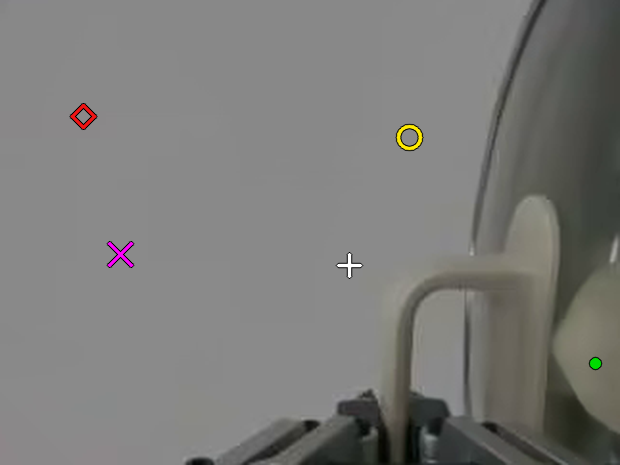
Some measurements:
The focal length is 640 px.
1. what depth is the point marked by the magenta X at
445 mm
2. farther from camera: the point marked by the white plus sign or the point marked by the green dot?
the point marked by the white plus sign
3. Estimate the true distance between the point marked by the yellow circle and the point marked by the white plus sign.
101 mm
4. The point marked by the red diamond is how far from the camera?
436 mm
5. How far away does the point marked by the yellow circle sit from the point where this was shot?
450 mm
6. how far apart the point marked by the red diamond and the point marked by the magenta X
95 mm
